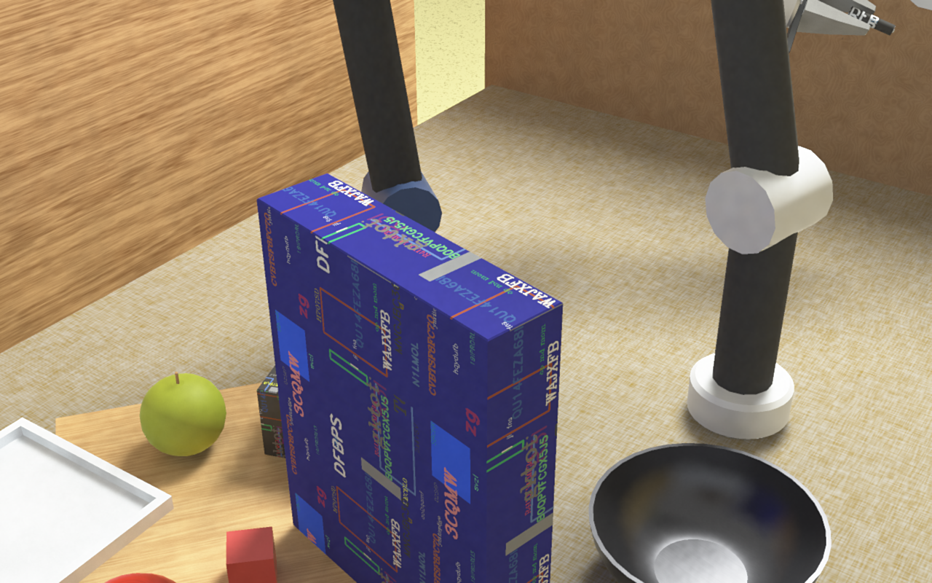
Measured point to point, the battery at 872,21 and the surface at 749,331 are 14.8 inches apart.
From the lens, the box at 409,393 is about 25.6 inches away.
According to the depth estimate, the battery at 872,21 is 42.4 inches from the camera.
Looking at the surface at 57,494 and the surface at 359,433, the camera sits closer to the surface at 359,433.
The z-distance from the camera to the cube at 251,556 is 30.6 inches.
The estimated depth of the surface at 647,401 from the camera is 38.4 inches.
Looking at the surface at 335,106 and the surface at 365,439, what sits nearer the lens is the surface at 365,439.
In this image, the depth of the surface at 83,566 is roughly 31.5 inches.
